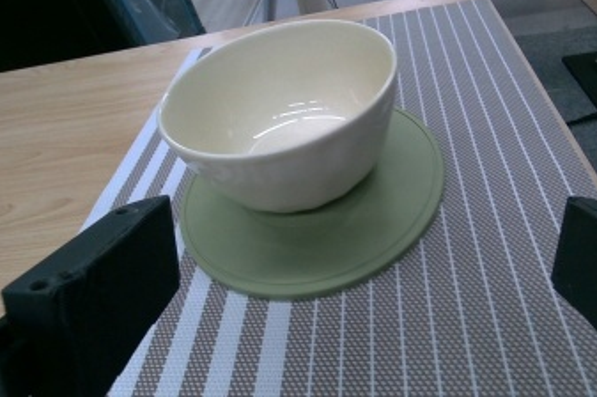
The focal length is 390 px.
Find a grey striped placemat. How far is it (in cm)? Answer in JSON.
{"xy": [491, 311], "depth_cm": 16.1}
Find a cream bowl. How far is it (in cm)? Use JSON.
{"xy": [280, 112], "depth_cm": 25.4}
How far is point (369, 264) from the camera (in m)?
0.183
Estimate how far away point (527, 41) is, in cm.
148.5
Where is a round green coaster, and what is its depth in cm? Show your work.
Location: (330, 238)
Opposite edges: (196, 258), (443, 175)
Apparent span = √((443 - 196)² + (258 - 175)²) = 261 px
Physical span ≈ 14.1 cm
Depth = focal length × physical span / apparent span = 390 × 14.1 / 261 = 21.1 cm
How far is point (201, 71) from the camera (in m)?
0.223
